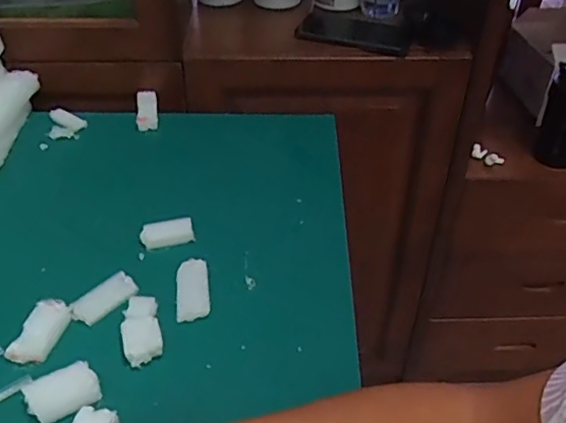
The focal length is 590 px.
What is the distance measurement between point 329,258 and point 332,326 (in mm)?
90

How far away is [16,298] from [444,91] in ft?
1.990

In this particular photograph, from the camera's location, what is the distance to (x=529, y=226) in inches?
39.56

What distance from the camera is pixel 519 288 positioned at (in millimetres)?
1089

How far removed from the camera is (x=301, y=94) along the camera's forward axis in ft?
2.766

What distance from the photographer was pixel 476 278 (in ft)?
3.543

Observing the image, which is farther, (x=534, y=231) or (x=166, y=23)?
(x=534, y=231)

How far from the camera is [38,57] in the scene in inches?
29.71

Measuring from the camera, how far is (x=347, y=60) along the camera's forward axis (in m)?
0.790

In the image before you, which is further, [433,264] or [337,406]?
[433,264]

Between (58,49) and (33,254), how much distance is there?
305mm

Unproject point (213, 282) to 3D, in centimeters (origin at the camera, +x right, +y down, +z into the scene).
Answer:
(-6.5, 6.5, 54.9)

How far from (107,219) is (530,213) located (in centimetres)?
69.8

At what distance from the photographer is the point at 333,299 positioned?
21.25 inches

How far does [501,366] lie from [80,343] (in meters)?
0.990

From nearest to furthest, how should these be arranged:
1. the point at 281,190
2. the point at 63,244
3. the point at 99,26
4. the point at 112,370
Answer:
the point at 112,370, the point at 63,244, the point at 281,190, the point at 99,26

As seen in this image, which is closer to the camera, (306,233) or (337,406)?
(337,406)

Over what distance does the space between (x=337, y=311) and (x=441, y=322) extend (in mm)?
688

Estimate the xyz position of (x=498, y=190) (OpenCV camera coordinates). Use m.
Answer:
(0.345, -0.033, 0.953)

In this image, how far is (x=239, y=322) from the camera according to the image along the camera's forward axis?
20.39 inches

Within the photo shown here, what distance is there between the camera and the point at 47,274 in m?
0.564

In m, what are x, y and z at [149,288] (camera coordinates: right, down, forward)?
(-0.122, 0.070, 0.540)

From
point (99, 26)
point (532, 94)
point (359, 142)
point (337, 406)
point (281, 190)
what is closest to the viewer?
point (337, 406)
